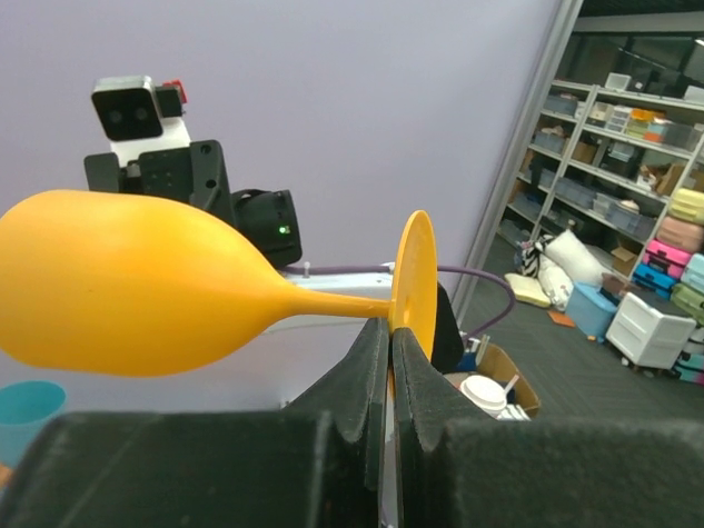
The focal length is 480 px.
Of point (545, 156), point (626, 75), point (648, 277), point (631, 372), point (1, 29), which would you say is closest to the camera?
point (1, 29)

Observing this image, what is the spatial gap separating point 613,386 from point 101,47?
11.084 ft

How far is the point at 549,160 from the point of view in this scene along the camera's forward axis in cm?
521.1

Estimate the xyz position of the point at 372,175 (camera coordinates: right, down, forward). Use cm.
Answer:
(3.5, -14.8, 80.0)

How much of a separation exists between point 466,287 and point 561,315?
11.302ft

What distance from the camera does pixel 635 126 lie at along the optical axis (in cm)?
411.3

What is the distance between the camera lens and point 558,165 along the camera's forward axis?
4.996 m

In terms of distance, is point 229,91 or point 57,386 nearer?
point 57,386

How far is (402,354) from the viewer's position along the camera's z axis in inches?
4.37

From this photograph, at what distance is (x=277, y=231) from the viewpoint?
0.446m

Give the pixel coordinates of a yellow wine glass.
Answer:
(121, 281)

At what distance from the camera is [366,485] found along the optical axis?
0.175 ft

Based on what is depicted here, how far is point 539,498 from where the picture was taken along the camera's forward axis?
29 millimetres

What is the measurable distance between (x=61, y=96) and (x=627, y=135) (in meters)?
4.589

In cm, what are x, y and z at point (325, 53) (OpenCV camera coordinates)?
(-3.8, -30.7, 70.8)

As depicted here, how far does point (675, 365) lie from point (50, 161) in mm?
4020

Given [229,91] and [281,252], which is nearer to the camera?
[281,252]

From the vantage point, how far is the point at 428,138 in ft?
2.597
